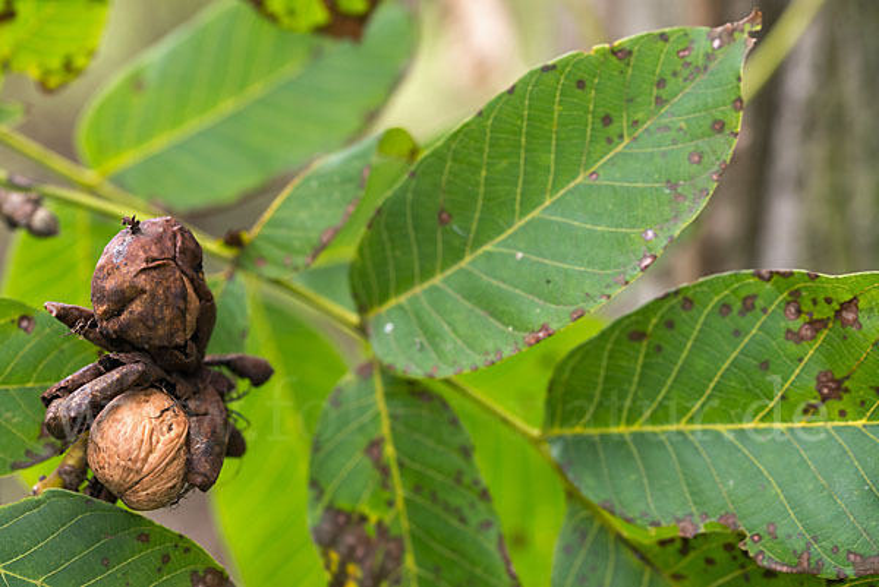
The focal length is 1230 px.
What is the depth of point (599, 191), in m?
0.37
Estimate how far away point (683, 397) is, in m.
0.38
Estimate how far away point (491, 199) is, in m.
0.39
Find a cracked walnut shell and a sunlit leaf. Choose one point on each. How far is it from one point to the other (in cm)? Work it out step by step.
Cracked walnut shell: at (141, 448), depth ≈ 32.5 cm
Sunlit leaf: at (551, 199), depth ≈ 38.1 cm
Gap across the image ≈ 13.3 cm
Depth gap = 38.1 − 32.5 = 5.6 cm
Distance = √(gap across the image² + depth gap²) = √(13.3² + 5.6²) = 14.4 cm
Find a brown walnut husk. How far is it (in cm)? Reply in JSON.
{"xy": [156, 293], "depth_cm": 33.1}
